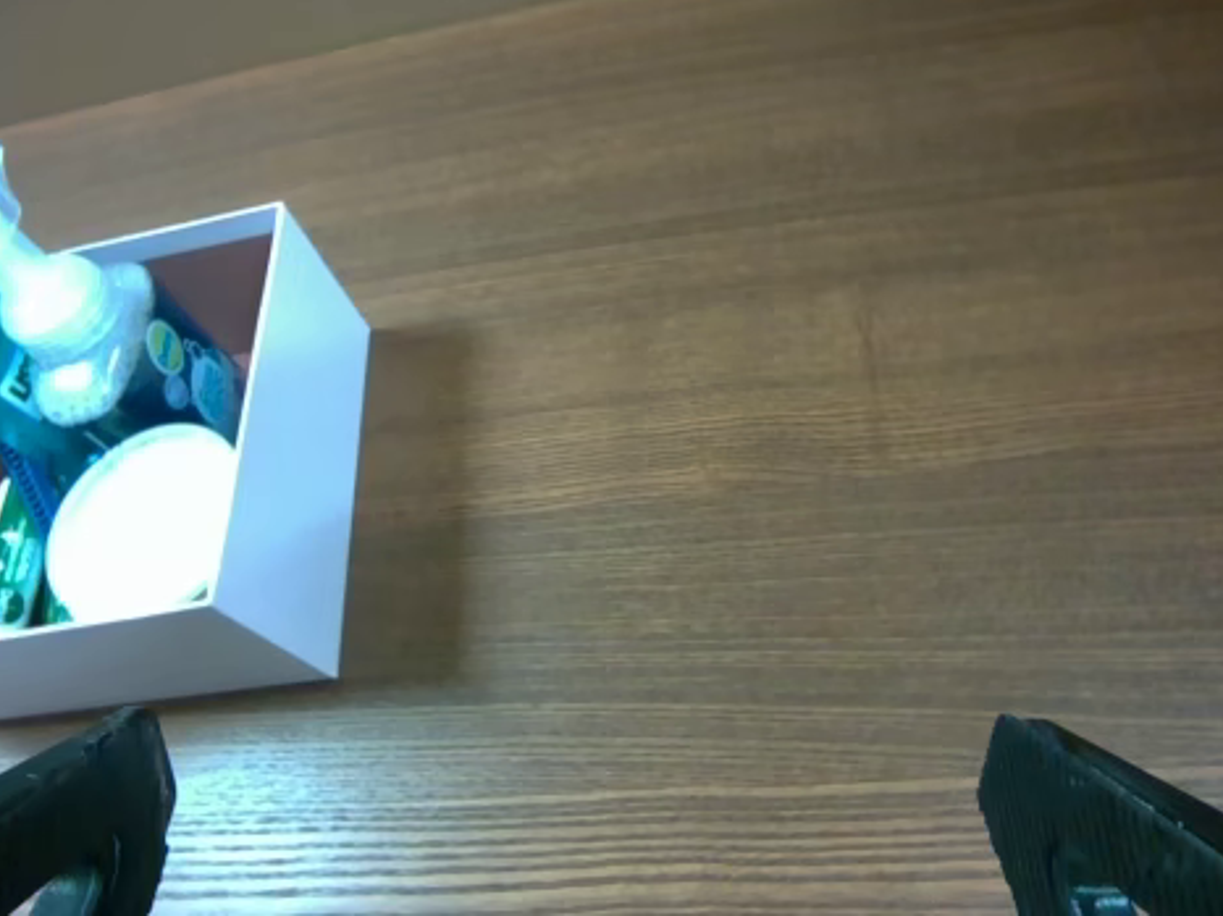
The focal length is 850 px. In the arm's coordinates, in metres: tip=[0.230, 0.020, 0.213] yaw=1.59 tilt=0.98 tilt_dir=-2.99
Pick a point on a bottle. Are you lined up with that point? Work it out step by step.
Bottle: pixel (137, 368)
Spot straight below the gripper: (726, 887)
Error right in the picture ≈ -0.218 m
Error up in the picture ≈ 0.179 m
Picture right, in the arm's axes = (cos(yaw), sin(yaw)) = (cos(1.59), sin(1.59)) = (-0.019, 1.000)
Picture up, in the arm's axes = (-sin(yaw), cos(yaw)) = (-1.000, -0.019)
Move = error right · picture right + error up · picture up = -0.218 · (-0.019, 1.000) + 0.179 · (-1.000, -0.019) = (-0.175, -0.221) m
Target = tip + move = (0.230, 0.020) + (-0.175, -0.221) = (0.055, -0.201) m
Length of the move = √((-0.175)² + (-0.221)²) = 0.282 m
Lined up (within 0.02 m)? 0.282 ≥ 0.02, so no
